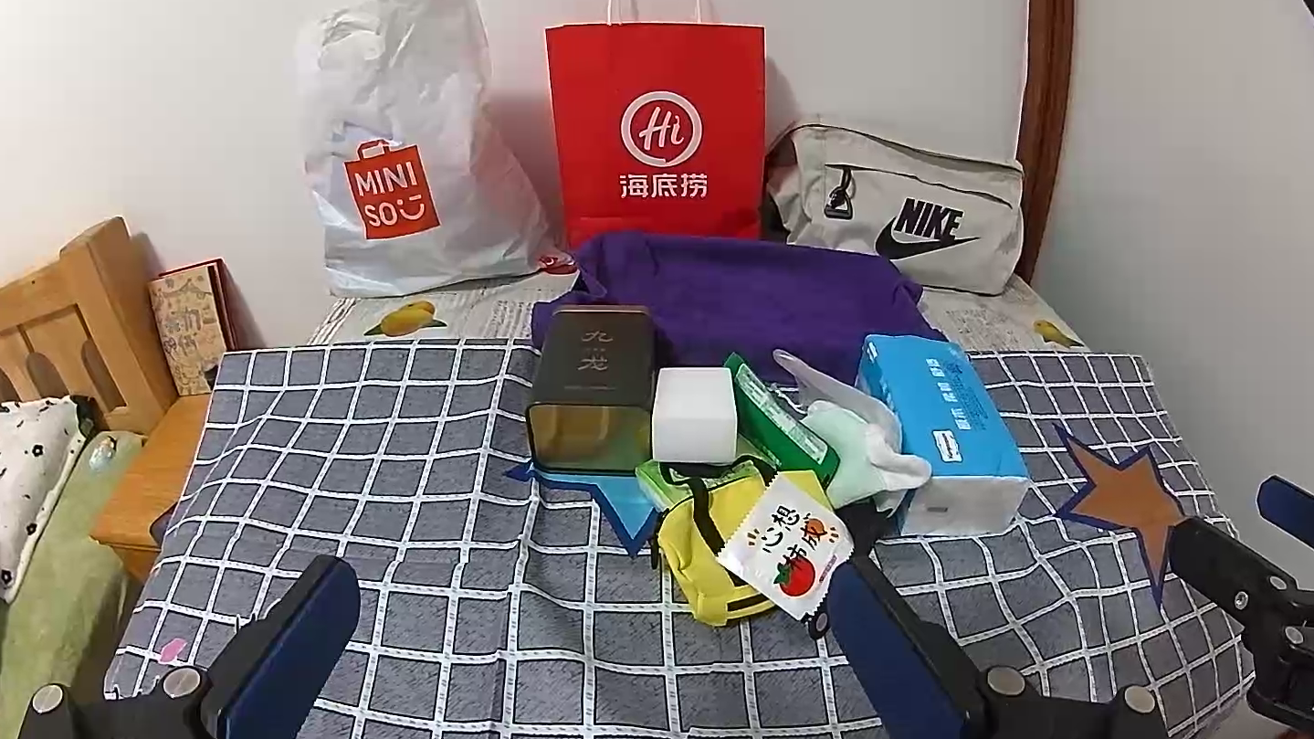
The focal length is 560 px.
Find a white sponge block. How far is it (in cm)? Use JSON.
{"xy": [693, 419], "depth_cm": 32.2}
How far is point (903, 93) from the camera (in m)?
0.606
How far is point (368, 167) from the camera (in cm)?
48.1
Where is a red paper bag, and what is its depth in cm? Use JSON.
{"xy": [657, 106], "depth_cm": 52.5}
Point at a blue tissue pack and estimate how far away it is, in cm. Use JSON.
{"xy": [977, 485], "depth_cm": 28.0}
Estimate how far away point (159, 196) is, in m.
0.650
